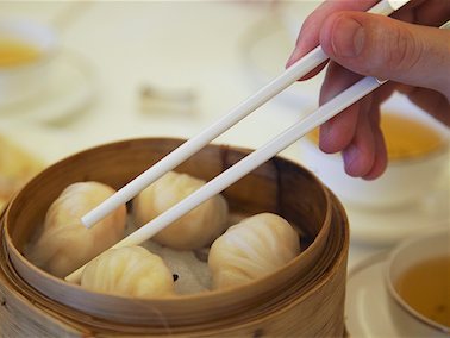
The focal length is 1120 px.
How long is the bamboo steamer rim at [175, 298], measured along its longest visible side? 13.3 centimetres.
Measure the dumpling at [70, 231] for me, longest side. 4.8 centimetres.
